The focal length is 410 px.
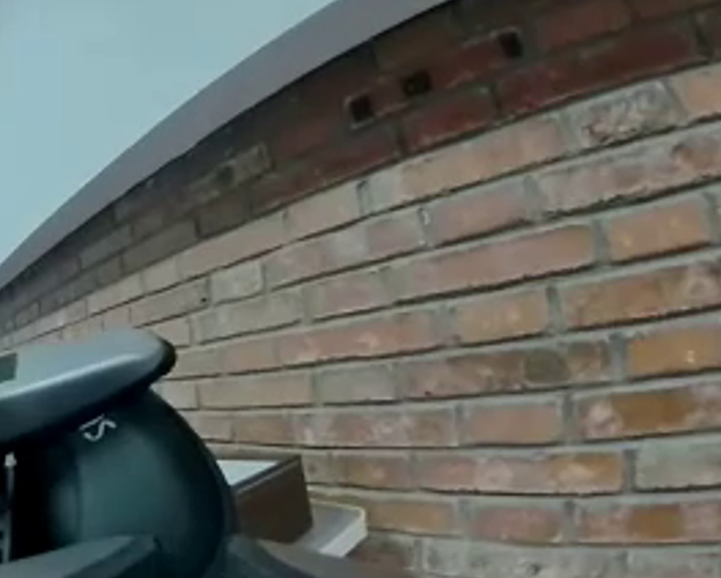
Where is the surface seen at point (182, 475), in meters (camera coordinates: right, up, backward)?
(-0.055, -0.061, -0.117)

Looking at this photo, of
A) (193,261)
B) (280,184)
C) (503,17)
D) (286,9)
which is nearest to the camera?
(286,9)

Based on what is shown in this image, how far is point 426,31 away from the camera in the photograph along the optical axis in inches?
20.27

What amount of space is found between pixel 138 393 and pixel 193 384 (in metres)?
0.601

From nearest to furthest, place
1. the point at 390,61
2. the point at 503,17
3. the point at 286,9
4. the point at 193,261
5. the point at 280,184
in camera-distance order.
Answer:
1. the point at 286,9
2. the point at 503,17
3. the point at 390,61
4. the point at 280,184
5. the point at 193,261

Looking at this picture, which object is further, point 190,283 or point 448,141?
point 190,283

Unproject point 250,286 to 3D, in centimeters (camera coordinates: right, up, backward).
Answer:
(-16.6, 0.6, -63.0)

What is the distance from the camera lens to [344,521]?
478 mm

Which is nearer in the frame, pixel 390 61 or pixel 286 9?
pixel 286 9

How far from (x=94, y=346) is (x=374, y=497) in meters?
0.498

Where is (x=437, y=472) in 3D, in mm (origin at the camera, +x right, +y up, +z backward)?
(104, -221, -506)

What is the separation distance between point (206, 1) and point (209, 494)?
593 millimetres

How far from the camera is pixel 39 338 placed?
3.170 feet

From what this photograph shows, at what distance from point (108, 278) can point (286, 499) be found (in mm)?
651

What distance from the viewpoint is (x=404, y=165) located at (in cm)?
53.3

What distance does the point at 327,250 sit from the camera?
57.6cm

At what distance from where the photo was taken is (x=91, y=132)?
1.953 ft

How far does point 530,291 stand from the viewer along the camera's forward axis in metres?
0.475

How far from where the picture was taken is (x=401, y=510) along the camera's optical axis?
52.1 cm

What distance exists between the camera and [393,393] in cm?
53.4

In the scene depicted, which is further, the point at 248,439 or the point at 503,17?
the point at 248,439

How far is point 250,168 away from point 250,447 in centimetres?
45.0

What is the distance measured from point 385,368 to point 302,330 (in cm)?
13.1
